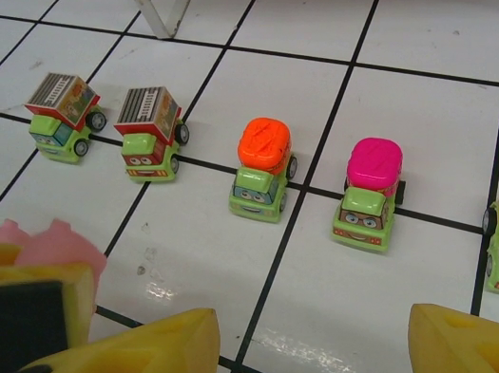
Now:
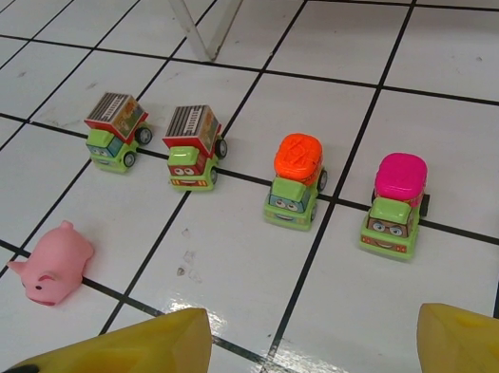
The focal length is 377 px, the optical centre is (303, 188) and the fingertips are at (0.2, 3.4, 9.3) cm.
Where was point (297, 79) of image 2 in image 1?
[263, 55]
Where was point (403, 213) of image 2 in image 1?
[377, 203]
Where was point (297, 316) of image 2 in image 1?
[267, 315]
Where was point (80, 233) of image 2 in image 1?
[26, 233]
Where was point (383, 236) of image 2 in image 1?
[357, 228]
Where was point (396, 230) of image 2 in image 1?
[370, 221]
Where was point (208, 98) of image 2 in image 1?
[165, 78]
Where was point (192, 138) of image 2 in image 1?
[147, 124]
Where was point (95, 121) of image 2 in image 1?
[38, 107]
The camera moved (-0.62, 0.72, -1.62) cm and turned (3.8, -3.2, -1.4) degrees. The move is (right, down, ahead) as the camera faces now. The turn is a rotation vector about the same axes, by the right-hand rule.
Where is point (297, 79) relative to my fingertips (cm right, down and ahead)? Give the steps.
Same point in image 1: (263, 55)
Lens distortion: small
Corrected for the turn = (263, 55) rotated by (-3.8, 3.2, 1.4) degrees = (288, 82)
Parallax in x = 288 - 297 = -9 px, too small to triangulate
Depth: about 30.0 cm
Right of the camera = (x - centre x) * depth / focal length = (297 - 303) * 30.0 / 377 = -0.5 cm
Down from the camera = (y - centre y) * depth / focal length = (79 - 188) * 30.0 / 377 = -8.7 cm
From the fingertips = (right, down, depth) - fingertips = (-0.5, -8.7, 30.0) - (0.2, 3.4, 9.3) = (-0.7, -12.1, 20.7) cm
Would the fingertips close on that exact spot? no
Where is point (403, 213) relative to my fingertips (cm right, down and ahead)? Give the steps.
Same point in image 1: (377, 203)
Lens distortion: small
Corrected for the turn = (377, 203) rotated by (-3.8, 3.2, 1.4) degrees = (399, 231)
Parallax in y = 231 - 213 = 18 px
Pixels from centre = 231 - 188 = 43 px
Depth = (focal length * move down - pixels from centre * move ahead) / parallax = (377 * 0.72 - 43 * (-1.62)) / 18 = (271.44 - (-69.66)) / 18 = 341.1 / 18 = 19.0 cm
Right of the camera = (x - centre x) * depth / focal length = (403 - 303) * 19.0 / 377 = 5.0 cm
Down from the camera = (y - centre y) * depth / focal length = (213 - 188) * 19.0 / 377 = 1.3 cm
From the fingertips = (right, down, depth) - fingertips = (5.0, 1.3, 19.0) - (0.2, 3.4, 9.3) = (4.8, -2.1, 9.7) cm
Would the fingertips close on that exact spot? no
